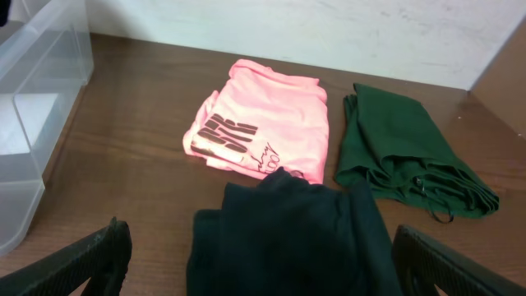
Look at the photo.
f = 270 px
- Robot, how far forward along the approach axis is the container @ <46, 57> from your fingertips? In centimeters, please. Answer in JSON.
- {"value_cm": 21.6}
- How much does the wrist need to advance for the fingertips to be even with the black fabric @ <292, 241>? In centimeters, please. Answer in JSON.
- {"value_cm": 11.3}
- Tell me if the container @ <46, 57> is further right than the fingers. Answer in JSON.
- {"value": false}
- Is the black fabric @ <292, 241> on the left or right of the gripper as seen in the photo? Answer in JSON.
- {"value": "right"}
